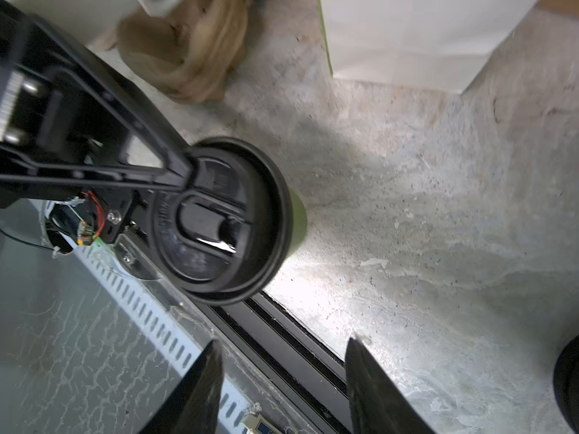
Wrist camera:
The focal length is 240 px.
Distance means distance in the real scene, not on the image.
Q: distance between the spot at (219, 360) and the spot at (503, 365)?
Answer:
216 millimeters
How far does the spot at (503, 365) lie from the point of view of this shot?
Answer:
187 millimeters
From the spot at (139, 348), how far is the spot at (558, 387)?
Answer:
378 millimeters
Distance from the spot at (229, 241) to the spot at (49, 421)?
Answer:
434 millimeters
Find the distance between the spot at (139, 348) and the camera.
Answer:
282 millimeters
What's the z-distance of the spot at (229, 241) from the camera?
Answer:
121 millimeters
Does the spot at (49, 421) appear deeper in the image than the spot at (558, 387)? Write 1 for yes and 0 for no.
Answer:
1
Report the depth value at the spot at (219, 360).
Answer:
88 millimeters
